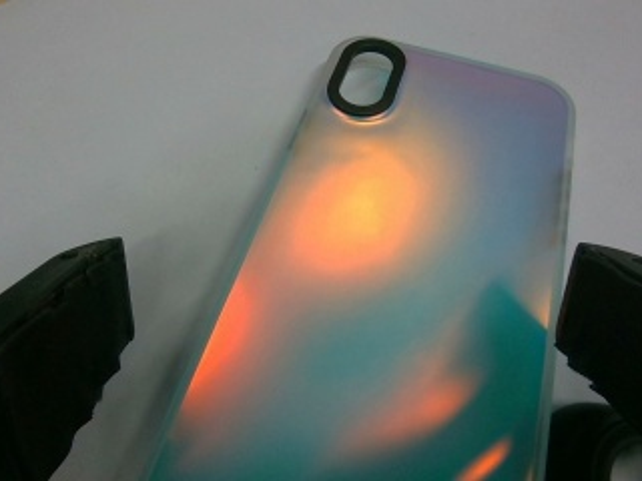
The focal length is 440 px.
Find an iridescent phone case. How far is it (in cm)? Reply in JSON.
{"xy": [370, 377], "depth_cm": 8.6}
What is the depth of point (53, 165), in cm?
12.6
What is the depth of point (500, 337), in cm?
9.8
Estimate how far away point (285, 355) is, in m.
0.088
